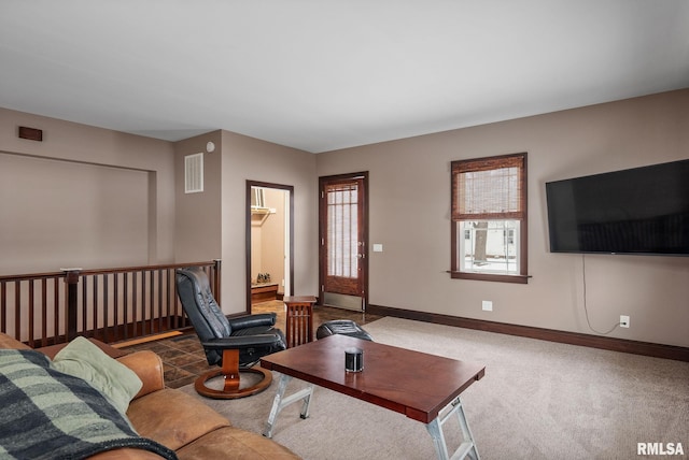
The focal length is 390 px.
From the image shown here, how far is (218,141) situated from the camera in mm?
5387

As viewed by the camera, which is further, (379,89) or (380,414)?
(379,89)

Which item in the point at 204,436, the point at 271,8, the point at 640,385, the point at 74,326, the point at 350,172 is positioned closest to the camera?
the point at 204,436

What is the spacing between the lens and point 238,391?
2996 millimetres

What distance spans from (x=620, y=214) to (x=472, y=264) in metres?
1.90

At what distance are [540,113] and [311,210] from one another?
151 inches

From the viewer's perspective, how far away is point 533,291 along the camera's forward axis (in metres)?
4.75

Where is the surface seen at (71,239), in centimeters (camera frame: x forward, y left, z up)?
(516, 364, -12)

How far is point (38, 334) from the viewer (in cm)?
484

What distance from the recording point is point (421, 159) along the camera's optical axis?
18.7 feet

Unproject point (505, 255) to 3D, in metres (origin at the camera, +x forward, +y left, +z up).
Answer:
(5.05, -2.10, -0.33)

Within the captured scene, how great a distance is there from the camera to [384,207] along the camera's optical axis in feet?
20.0

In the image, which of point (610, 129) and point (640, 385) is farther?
point (610, 129)

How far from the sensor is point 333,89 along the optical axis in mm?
3947

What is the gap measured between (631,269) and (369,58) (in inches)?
139

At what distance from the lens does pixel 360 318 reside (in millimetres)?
5895

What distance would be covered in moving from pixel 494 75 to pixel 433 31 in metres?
1.07

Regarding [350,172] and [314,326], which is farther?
[350,172]

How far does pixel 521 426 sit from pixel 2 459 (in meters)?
2.75

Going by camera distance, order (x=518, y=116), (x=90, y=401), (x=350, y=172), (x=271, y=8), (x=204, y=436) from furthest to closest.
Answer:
(x=350, y=172), (x=518, y=116), (x=271, y=8), (x=204, y=436), (x=90, y=401)

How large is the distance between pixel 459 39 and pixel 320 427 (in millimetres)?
2966

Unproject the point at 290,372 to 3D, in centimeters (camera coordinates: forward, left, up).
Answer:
(232, 33, -85)

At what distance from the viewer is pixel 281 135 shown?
5.73m
